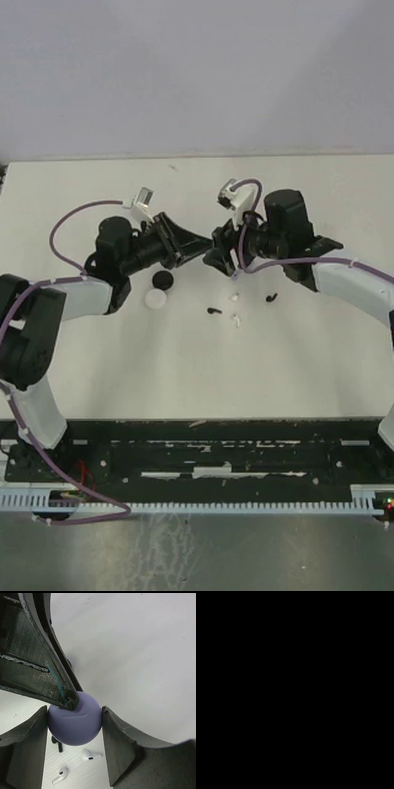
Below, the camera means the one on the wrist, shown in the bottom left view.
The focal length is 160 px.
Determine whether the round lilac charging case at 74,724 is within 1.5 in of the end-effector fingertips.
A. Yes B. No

A.

